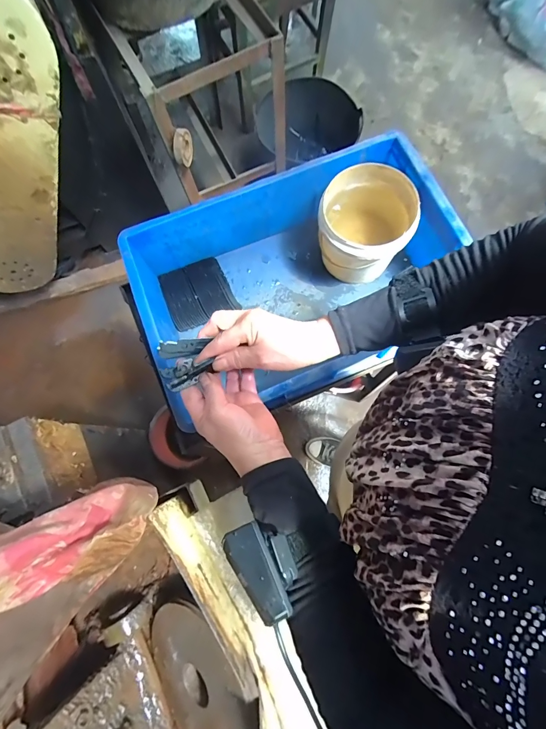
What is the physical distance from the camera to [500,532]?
0.17 meters

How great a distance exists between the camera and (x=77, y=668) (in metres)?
0.53

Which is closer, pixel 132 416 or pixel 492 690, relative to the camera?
pixel 492 690

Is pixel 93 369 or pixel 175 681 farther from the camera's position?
pixel 93 369

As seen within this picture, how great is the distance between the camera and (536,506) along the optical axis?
170 mm

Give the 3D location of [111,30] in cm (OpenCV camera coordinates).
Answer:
(-40.0, -82.9, 85.0)

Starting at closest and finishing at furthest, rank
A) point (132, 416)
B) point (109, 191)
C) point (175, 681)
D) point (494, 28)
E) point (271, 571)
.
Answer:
point (271, 571), point (175, 681), point (109, 191), point (132, 416), point (494, 28)

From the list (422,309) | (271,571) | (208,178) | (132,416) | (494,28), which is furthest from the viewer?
(494,28)

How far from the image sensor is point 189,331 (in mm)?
661

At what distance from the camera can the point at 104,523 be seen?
15.49 inches

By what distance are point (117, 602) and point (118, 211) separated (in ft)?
3.92

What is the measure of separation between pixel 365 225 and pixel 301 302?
0.620ft

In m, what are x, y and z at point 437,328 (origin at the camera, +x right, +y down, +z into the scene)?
(0.163, -0.035, 0.341)

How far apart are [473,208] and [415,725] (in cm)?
183.0

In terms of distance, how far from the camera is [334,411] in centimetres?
125.7

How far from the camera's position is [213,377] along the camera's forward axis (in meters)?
0.38

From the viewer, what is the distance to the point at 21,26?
1.958 feet

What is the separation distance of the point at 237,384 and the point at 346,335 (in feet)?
0.47

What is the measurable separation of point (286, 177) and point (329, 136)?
1.08 metres

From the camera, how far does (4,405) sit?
4.186ft

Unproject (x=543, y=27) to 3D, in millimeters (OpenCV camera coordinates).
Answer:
(1388, -1727, 1756)

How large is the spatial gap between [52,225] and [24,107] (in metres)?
0.36

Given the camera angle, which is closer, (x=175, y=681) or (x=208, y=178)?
(x=175, y=681)
